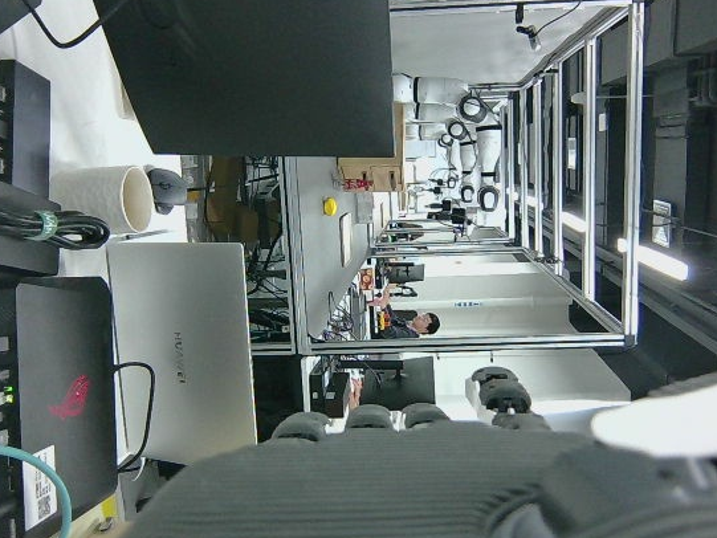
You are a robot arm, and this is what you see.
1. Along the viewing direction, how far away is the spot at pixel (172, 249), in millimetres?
around 821 mm
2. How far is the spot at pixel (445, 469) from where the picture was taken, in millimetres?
around 88 mm
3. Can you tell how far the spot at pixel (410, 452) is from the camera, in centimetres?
around 9.3 cm
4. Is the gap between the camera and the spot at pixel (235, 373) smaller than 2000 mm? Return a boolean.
true
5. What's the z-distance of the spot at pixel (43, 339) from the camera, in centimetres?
around 67.0 cm
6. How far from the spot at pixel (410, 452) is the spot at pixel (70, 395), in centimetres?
around 71.1 cm
